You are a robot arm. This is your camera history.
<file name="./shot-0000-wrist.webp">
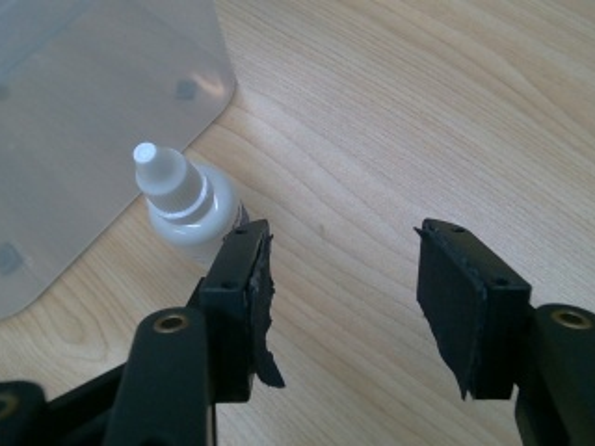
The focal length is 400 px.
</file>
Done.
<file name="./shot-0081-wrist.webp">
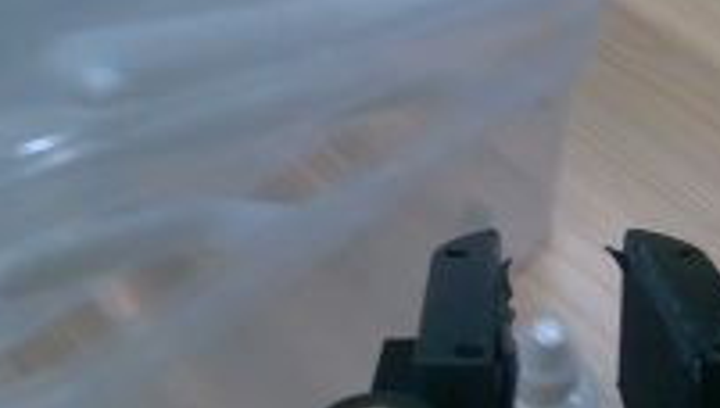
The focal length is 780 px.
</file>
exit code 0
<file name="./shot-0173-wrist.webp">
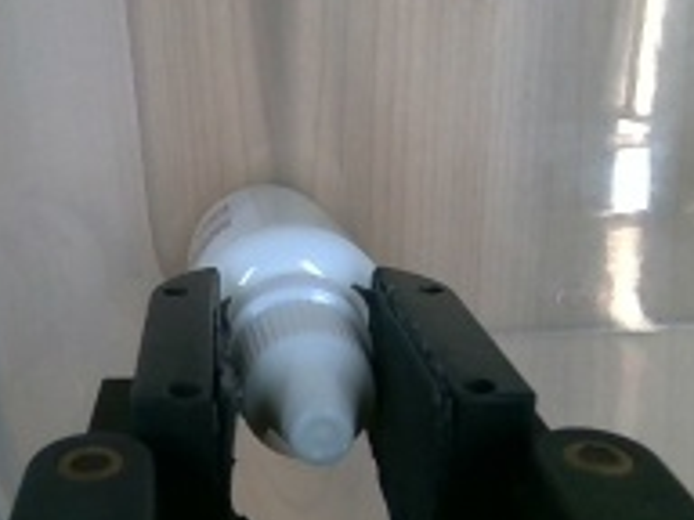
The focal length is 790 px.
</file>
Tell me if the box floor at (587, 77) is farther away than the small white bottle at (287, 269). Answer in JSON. {"result": true}
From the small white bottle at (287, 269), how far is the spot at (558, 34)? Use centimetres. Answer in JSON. {"result_cm": 8.3}
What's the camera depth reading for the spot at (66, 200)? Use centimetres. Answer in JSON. {"result_cm": 15.8}
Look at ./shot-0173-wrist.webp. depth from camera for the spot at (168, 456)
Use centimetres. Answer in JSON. {"result_cm": 7.4}
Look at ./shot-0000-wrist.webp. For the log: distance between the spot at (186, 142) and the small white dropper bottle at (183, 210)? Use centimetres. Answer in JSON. {"result_cm": 8.6}
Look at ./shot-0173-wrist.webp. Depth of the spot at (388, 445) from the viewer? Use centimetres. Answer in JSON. {"result_cm": 9.2}
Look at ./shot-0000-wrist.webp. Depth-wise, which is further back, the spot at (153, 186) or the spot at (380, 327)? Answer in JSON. {"result": "spot at (380, 327)"}
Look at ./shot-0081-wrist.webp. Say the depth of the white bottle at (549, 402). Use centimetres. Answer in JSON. {"result_cm": 16.9}
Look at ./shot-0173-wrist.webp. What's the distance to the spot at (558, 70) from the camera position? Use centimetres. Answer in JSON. {"result_cm": 16.0}
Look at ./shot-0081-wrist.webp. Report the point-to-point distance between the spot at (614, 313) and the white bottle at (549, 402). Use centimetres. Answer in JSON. {"result_cm": 9.1}
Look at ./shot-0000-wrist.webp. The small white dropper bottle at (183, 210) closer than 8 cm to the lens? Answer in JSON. {"result": false}
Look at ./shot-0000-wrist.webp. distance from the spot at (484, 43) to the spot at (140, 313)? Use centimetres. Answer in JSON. {"result_cm": 21.9}
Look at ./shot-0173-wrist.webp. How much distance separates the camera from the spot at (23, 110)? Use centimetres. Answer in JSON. {"result_cm": 15.3}
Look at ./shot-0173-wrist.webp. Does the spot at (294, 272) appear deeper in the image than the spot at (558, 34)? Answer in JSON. {"result": false}
